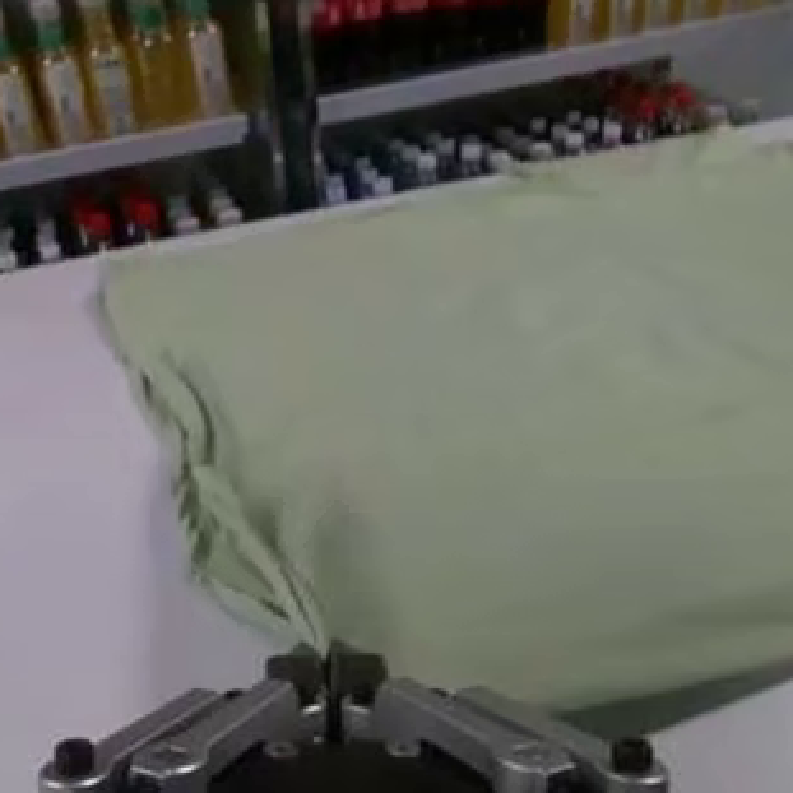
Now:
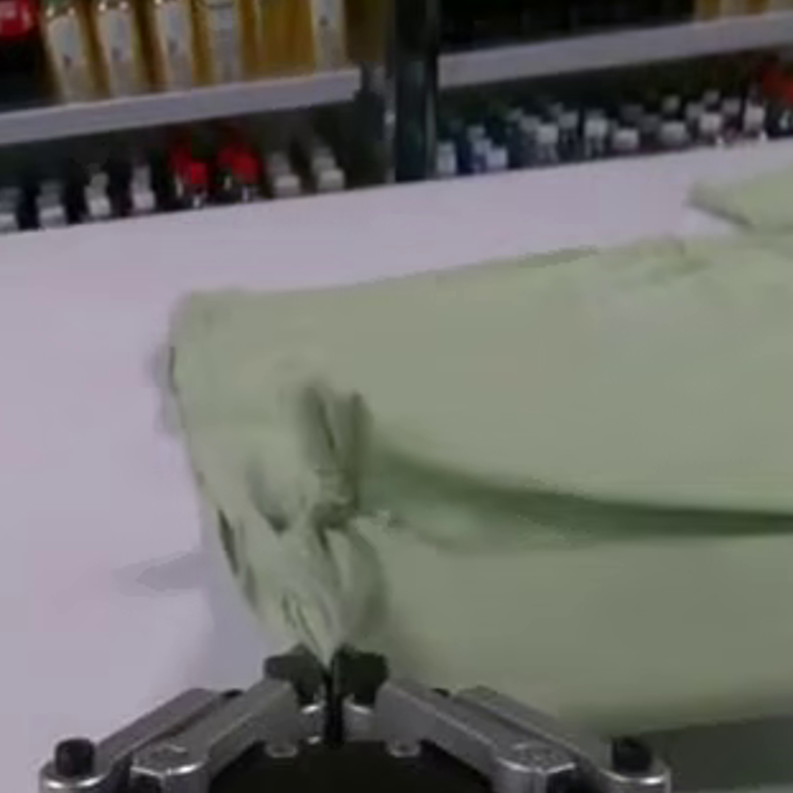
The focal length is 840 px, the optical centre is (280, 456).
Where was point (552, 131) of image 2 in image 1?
[431, 158]
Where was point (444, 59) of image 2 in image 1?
[323, 99]
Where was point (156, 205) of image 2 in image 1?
[63, 254]
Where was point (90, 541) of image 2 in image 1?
[16, 547]
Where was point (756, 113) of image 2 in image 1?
[613, 128]
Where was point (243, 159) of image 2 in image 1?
[144, 205]
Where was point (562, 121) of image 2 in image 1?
[440, 148]
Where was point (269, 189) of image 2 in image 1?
[170, 231]
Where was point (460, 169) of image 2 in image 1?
[349, 197]
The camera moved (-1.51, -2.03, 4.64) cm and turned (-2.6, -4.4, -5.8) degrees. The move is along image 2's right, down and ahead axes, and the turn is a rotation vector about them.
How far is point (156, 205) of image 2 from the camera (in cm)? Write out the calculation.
Match in image 1: (63, 254)
Lens distortion: small
Corrected for the turn = (63, 254) rotated by (2.6, 4.4, 5.8) degrees = (151, 199)
Parallax in y = 199 − 205 = -6 px, too small to triangulate
Depth by eye ≈ 129.1 cm
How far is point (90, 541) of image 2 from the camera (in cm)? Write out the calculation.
Match in image 1: (16, 547)
Lens distortion: small
Corrected for the turn = (16, 547) rotated by (2.6, 4.4, 5.8) degrees = (80, 484)
Parallax in y = 484 − 541 = -57 px
Pixels from centre = 484 − 456 = 28 px
Depth = (focal length × move down − pixels from centre × move ahead) ÷ parallax = (840 × (-2.03) − 28 × 4.64) ÷ (-57) = (-1705.2 − 129.92) ÷ (-57) = -1835.12 ÷ (-57) = 32.2 cm
